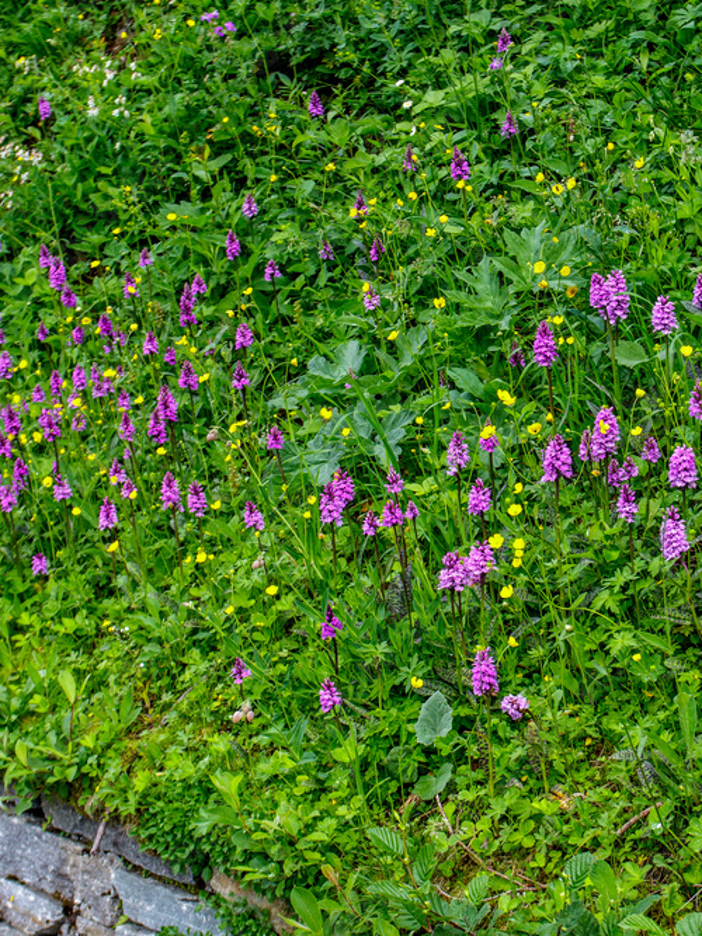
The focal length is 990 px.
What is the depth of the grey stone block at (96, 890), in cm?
323.8
